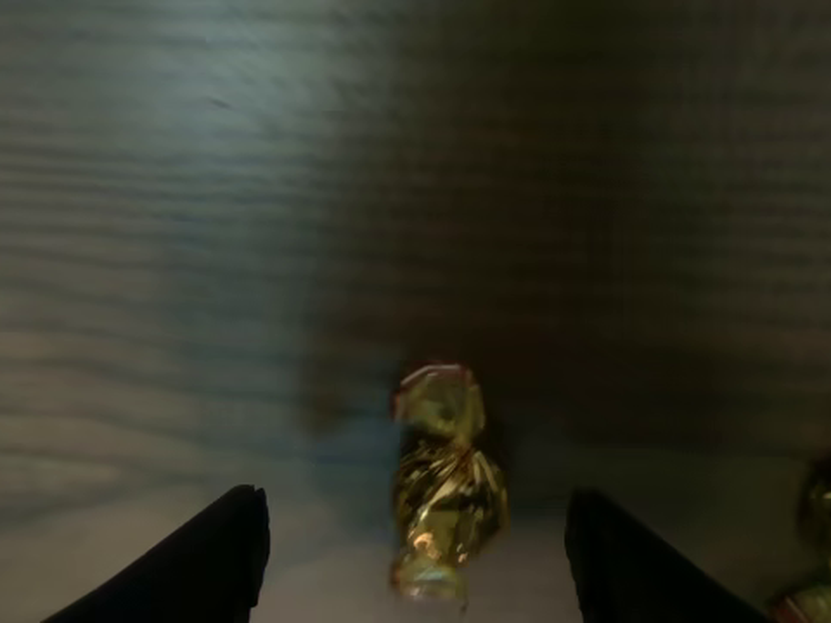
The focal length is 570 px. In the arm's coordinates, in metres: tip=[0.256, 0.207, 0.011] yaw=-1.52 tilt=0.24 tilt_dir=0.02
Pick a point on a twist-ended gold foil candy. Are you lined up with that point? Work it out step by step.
Twist-ended gold foil candy: at (442, 494)
Spot straight below the gripper: (432, 469)
Error right in the picture ≈ 0.002 m
Error up in the picture ≈ -0.005 m
Picture right, in the arm's axes = (cos(yaw), sin(yaw)) = (cos(-1.52), sin(-1.52)) = (0.051, -0.999)
Picture up, in the arm's axes = (-sin(yaw), cos(yaw)) = (0.999, 0.051)
Move = error right * picture right + error up * picture up = 0.002 * (0.051, -0.999) + (-0.005) * (0.999, 0.051) = (-0.005, -0.002) m
New position = tip + move = (0.256, 0.207) + (-0.005, -0.002) = (0.251, 0.205) m
Distance to move = sqrt((-0.005)^2 + (-0.002)^2) = 0.005 m
Lined up (within 0.02 m)? 0.005 < 0.02, so yes
